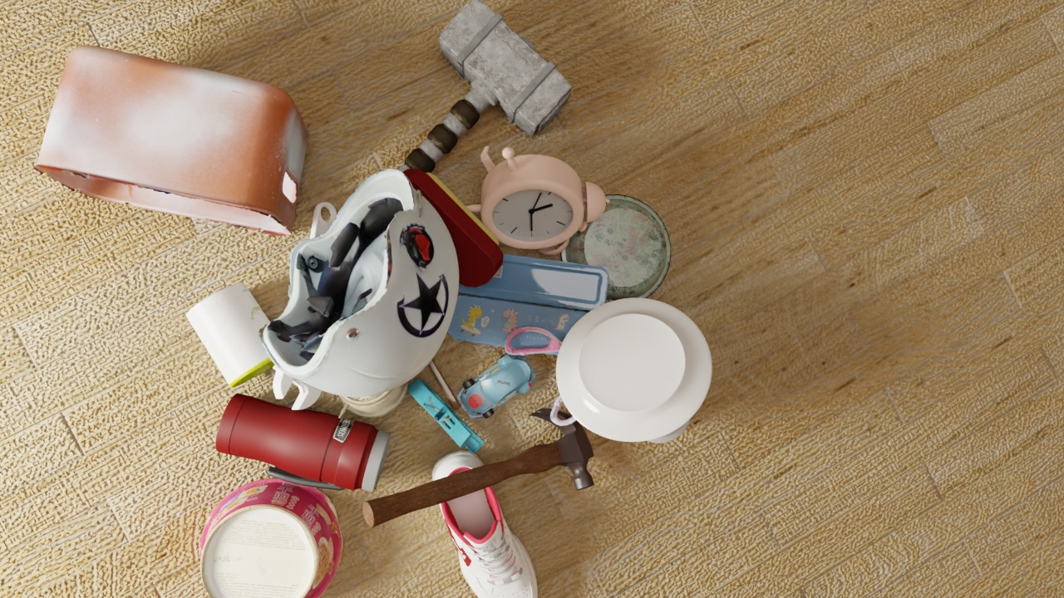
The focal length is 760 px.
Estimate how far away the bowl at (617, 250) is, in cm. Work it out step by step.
Edge pixels: (591, 223), (662, 282)
Real span across the view ≈ 12.7 cm
Span in the image = √((662 − 591)² + (282 − 223)²) = 92 px
Distance = focal length × real span ÷ span in the image = 760 × 12.7 ÷ 92 = 104.9 cm
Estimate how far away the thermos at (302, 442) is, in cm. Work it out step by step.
Edge pixels: (219, 424), (382, 465)
Real span across the view ≈ 21.3 cm
Span in the image = √((382 − 219)² + (465 − 424)²) = 168 px
Distance = focal length × real span ÷ span in the image = 760 × 21.3 ÷ 168 = 96.4 cm
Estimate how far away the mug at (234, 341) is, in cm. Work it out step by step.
Edge pixels: (212, 293), (262, 373)
Real span across the view ≈ 11.7 cm
Span in the image = √((262 − 212)² + (373 − 293)²) = 94 px
Distance = focal length × real span ÷ span in the image = 760 × 11.7 ÷ 94 = 94.6 cm
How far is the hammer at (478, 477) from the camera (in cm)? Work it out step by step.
Edge pixels: (370, 526), (591, 445)
Real span across the view ≈ 28.9 cm
Span in the image = √((591 − 370)² + (526 − 445)²) = 235 px
Distance = focal length × real span ÷ span in the image = 760 × 28.9 ÷ 235 = 93.5 cm
